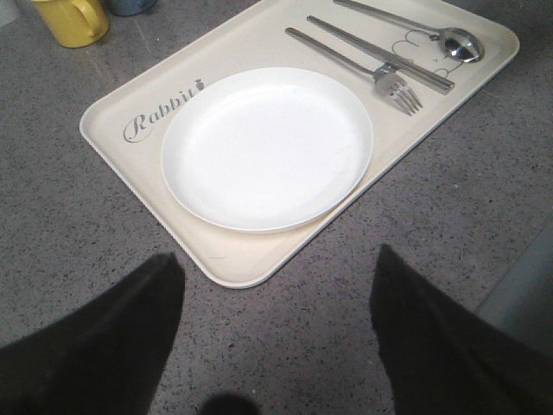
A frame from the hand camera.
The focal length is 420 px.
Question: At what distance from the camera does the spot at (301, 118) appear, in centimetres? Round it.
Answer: 39 centimetres from the camera.

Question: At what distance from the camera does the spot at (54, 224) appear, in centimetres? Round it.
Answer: 37 centimetres from the camera.

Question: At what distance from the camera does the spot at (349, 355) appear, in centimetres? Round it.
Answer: 28 centimetres from the camera.

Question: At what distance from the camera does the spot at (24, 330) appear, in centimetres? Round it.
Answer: 31 centimetres from the camera.

